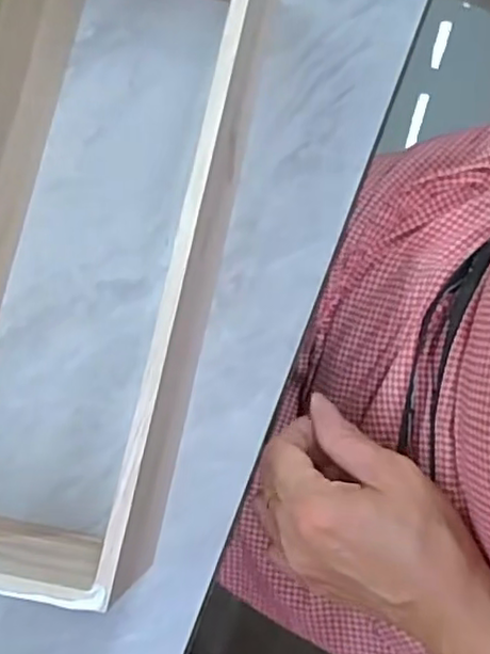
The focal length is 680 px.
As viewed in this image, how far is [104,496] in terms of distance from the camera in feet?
1.269

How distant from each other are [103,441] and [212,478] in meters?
0.064

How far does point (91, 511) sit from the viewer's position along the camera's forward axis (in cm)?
38.7

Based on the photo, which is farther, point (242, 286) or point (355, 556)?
point (242, 286)

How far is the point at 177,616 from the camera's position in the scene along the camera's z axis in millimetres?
375

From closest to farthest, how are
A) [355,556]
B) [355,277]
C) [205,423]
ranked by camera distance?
[355,556] → [205,423] → [355,277]

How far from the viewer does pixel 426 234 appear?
0.413m

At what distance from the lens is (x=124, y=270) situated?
400 millimetres

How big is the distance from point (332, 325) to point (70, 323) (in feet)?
0.555

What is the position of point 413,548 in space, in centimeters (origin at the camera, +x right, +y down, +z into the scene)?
(7.8, 10.0, 31.1)

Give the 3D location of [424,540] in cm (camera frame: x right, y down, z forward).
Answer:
(8.4, 9.7, 31.3)

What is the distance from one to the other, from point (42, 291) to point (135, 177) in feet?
0.279

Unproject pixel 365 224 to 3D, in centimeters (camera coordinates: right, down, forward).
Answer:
(8.2, -6.9, 44.2)

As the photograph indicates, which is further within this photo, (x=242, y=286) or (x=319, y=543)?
(x=242, y=286)

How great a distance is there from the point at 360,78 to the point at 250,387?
0.198 meters

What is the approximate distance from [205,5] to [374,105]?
123mm

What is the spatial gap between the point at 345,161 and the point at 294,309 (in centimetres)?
9.6

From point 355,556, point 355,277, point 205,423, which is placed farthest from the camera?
point 355,277

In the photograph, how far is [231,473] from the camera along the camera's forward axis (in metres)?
0.378

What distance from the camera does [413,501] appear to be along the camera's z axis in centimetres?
32.2

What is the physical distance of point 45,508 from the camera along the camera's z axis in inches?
15.35

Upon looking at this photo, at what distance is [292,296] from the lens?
38.7cm

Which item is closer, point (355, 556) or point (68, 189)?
point (355, 556)
